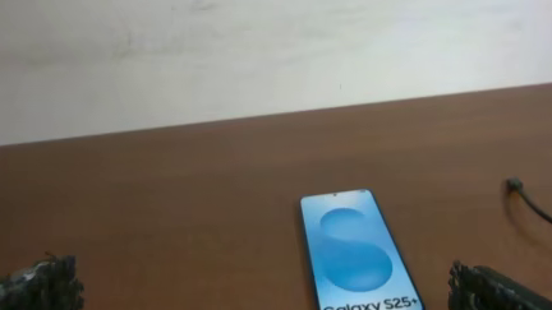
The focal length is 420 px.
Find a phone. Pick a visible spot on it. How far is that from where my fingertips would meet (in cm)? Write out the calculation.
Where the fingertips would meet: at (270, 285), depth ≈ 9.5 cm
Phone: at (368, 297), depth ≈ 30.7 cm
Forward = object depth − fingertip depth = 30.7 − 9.5 = 21.2 cm
Right of the fingertips ≈ 7.1 cm
Down from the fingertips ≈ 8.5 cm
Straight-line distance = √(forward² + right² + down²) = √(21.2² + 7.1² + 8.5²) = 23.9 cm
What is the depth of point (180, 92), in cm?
62.0
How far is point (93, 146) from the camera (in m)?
0.60
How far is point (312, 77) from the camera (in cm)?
62.0
